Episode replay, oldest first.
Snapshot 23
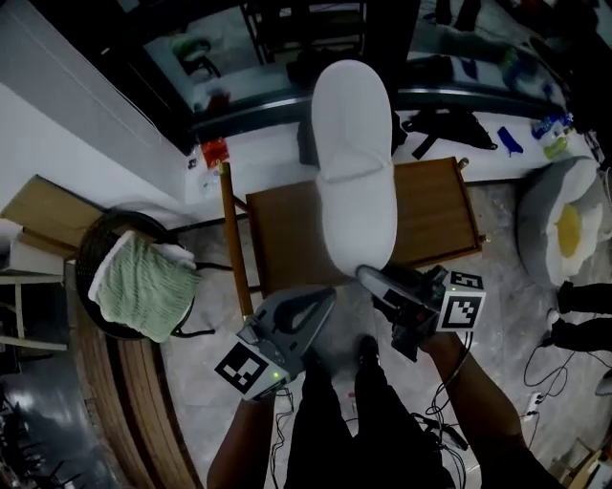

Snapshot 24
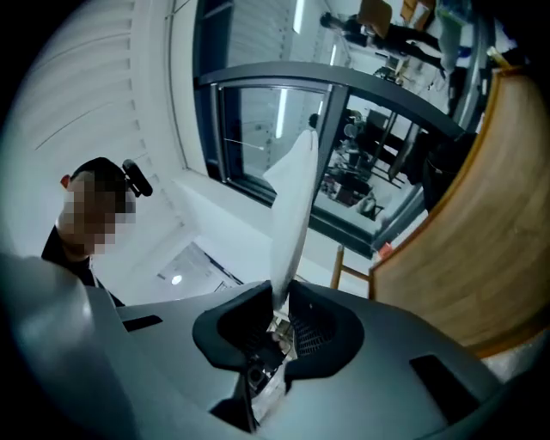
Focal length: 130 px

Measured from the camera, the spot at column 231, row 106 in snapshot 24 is 29.0in away.
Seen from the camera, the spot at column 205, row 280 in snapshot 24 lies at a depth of 197.7in.
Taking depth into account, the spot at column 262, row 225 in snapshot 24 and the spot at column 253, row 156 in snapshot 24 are 24.1in apart.
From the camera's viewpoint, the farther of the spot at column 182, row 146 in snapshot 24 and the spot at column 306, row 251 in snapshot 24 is the spot at column 182, row 146 in snapshot 24.
